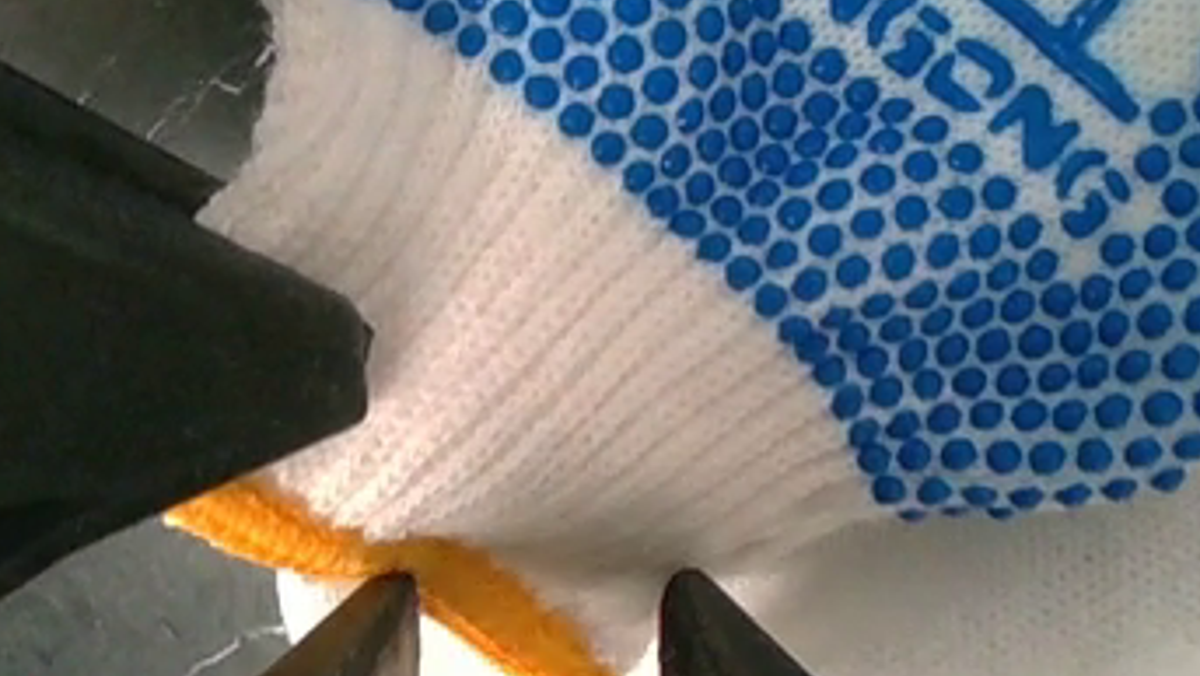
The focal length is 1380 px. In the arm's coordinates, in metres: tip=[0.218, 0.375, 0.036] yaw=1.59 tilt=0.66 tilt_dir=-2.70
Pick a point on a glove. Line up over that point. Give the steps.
Glove: at (967, 54)
Spot straight below the gripper: (539, 602)
Offset right in the image ≈ 0.039 m
Offset up in the image ≈ 0.057 m
Image right, in the arm's axes = (cos(yaw), sin(yaw)) = (cos(1.59), sin(1.59)) = (-0.019, 1.000)
Image up, in the arm's axes = (-sin(yaw), cos(yaw)) = (-1.000, -0.019)
Move = offset right * image right + offset up * image up = 0.039 * (-0.019, 1.000) + 0.057 * (-1.000, -0.019) = (-0.058, 0.038) m
New position = tip + move = (0.218, 0.375) + (-0.058, 0.038) = (0.160, 0.413) m
Distance to move = sqrt((-0.058)^2 + 0.038^2) = 0.069 m
Lined up to begin with (within 0.02 m)? 0.069 >= 0.02, so no
